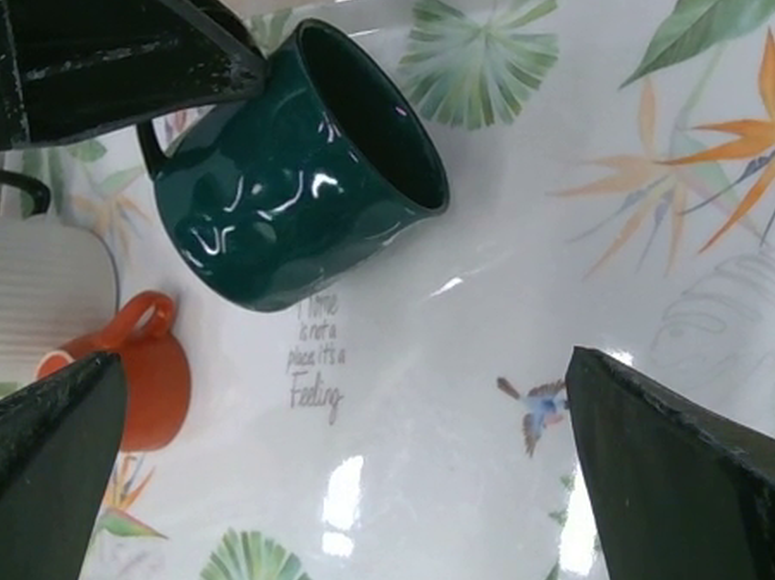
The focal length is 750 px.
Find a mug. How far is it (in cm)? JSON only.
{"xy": [300, 172], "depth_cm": 24.8}
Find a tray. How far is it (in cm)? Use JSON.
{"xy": [669, 360], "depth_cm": 26.1}
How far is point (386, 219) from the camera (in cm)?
25.9
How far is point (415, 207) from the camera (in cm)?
25.9
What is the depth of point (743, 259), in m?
0.254
